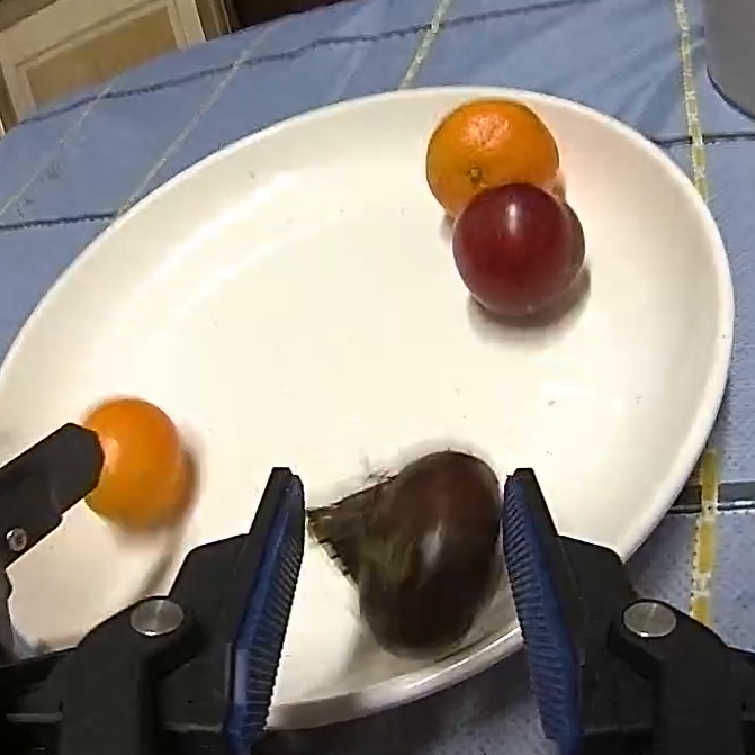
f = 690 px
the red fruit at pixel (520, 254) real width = 0.04 m
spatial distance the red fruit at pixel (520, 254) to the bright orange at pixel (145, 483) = 0.13 m
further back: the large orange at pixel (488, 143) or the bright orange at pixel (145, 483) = The large orange
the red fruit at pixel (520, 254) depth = 0.19 m
